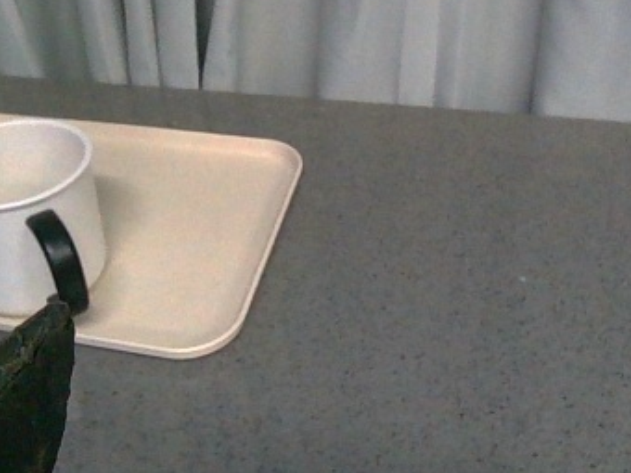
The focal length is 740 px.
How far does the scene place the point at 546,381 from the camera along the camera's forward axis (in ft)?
1.325

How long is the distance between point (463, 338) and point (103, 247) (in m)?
0.225

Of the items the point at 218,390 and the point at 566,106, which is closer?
the point at 218,390

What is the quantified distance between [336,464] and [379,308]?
4.31 inches

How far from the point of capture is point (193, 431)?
0.383 metres

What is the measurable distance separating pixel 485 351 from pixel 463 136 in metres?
0.247

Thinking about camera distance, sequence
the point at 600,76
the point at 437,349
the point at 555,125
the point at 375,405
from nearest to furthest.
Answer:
the point at 375,405 → the point at 437,349 → the point at 600,76 → the point at 555,125

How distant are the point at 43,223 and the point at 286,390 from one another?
15.7 centimetres

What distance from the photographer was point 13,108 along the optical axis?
2.186ft

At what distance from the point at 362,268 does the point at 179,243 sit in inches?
4.92

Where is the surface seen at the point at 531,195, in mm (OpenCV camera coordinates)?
(159, -30, 542)

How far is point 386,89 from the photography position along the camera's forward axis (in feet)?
2.100

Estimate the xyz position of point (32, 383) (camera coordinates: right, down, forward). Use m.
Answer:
(-0.033, 0.017, 0.087)

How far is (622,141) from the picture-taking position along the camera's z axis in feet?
1.979

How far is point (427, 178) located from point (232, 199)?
0.148 metres

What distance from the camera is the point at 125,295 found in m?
0.459

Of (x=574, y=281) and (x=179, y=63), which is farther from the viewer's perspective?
(x=179, y=63)

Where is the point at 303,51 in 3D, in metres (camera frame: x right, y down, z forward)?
(-0.011, -0.165, 0.646)

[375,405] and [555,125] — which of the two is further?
[555,125]

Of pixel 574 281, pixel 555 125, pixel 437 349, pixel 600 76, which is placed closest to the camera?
pixel 437 349

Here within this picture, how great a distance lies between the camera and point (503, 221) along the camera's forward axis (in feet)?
1.696

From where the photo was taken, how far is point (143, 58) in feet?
2.202

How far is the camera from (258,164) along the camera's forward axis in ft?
1.913
